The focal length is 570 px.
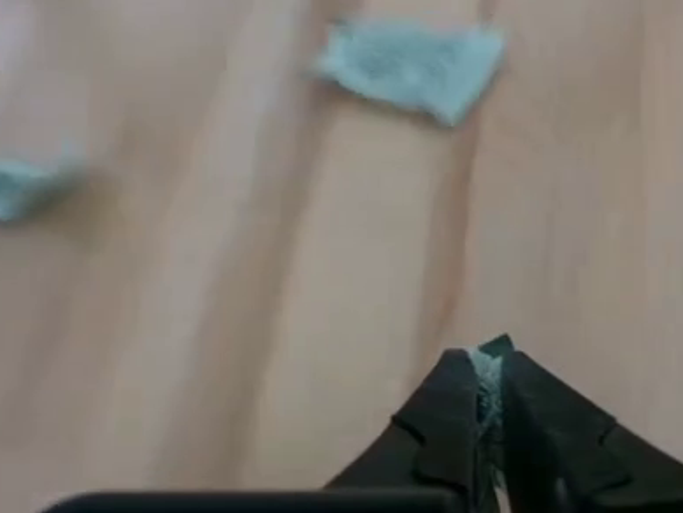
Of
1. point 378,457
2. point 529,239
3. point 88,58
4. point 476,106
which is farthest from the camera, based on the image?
point 88,58

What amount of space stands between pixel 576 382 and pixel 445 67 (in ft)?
0.35

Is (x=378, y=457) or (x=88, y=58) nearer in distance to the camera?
(x=378, y=457)

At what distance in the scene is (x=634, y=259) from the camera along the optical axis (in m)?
0.14

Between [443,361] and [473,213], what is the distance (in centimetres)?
7.0

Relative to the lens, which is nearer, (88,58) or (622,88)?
(622,88)

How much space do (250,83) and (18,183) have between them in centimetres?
8.5

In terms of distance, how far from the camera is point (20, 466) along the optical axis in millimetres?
163

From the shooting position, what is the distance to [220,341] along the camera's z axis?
16.2cm

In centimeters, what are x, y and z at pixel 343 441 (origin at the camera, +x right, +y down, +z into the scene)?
(0.1, 4.5, 13.8)

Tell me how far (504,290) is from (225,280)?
0.08 meters

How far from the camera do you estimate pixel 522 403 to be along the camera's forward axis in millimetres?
78

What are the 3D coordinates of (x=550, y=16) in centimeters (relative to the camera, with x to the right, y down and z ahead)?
(6.9, -7.9, 18.2)

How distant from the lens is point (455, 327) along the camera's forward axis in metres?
0.14

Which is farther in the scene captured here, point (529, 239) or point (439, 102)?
point (439, 102)

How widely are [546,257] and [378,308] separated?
0.05 m

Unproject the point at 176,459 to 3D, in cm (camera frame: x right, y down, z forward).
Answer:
(-4.1, 5.2, 15.0)

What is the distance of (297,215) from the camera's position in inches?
6.84

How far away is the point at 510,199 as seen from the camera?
155 mm

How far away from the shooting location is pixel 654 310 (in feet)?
0.42

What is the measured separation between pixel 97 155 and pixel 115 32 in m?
0.06

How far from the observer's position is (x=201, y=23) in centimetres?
23.0

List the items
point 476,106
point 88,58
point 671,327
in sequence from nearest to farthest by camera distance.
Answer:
point 671,327, point 476,106, point 88,58
